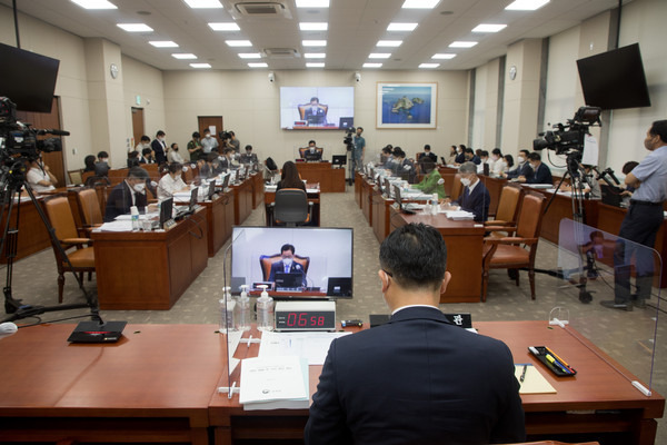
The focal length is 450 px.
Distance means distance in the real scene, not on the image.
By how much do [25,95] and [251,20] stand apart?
12.7ft

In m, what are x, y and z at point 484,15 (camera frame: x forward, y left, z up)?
(7.94, -2.65, 3.64)

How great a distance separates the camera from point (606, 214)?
223 inches

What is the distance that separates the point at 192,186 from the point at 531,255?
4475 millimetres

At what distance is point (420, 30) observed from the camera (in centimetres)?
918

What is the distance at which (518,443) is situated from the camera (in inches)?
43.6

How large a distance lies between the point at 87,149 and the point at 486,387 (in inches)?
419

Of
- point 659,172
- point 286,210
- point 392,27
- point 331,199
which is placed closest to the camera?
point 659,172

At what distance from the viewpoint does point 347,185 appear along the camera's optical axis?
47.6 ft

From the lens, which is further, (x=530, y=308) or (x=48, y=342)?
(x=530, y=308)

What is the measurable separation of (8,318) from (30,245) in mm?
2621

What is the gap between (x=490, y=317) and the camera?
4082mm

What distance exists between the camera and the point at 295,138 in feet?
48.6

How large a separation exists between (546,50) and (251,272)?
1001 cm

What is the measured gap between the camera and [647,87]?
273 inches

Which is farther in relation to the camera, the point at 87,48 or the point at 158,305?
the point at 87,48

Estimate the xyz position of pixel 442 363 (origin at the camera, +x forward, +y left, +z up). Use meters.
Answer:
(1.05, -0.25, -0.33)

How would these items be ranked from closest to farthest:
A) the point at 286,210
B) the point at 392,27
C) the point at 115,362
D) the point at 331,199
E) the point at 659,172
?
the point at 115,362 → the point at 659,172 → the point at 286,210 → the point at 392,27 → the point at 331,199

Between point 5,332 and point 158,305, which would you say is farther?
point 158,305

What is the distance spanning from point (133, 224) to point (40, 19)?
6.52 metres

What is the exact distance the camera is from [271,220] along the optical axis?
707 centimetres

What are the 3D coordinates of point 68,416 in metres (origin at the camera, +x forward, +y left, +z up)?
(1.61, 0.94, -0.69)

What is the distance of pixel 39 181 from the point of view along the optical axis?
22.5ft
